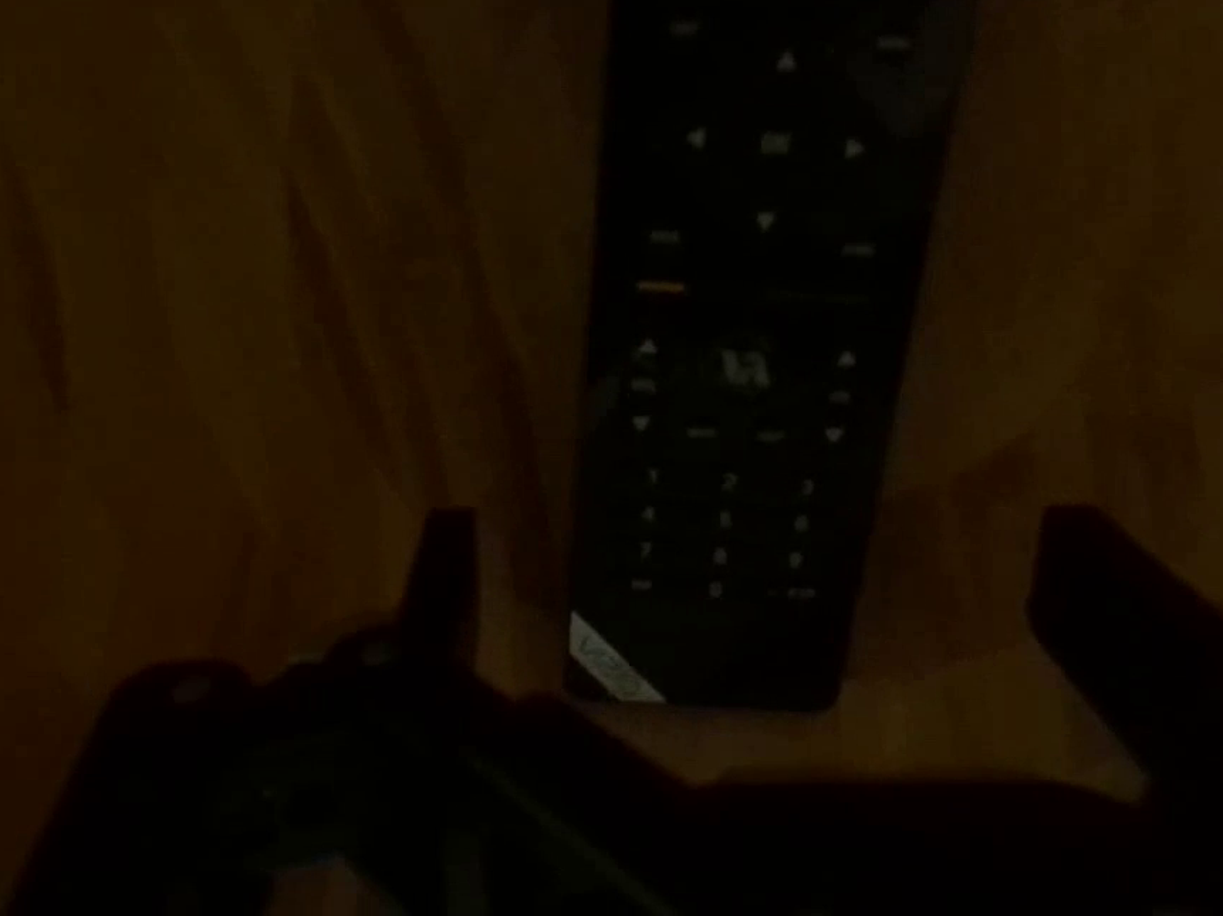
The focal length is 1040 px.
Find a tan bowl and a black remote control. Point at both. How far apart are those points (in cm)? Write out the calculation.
Tan bowl: pixel (151, 264), depth ≈ 17.3 cm
Black remote control: pixel (754, 318), depth ≈ 18.3 cm
Difference in the image plane ≈ 10.2 cm
Depth difference = 18.3 − 17.3 = 1.0 cm
Straight-line distance = √(difference in the image plane² + depth difference²) = √(10.2² + 1.0²) = 10.2 cm
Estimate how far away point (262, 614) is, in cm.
20.8
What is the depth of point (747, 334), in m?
0.184
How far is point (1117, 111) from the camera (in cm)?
18.3
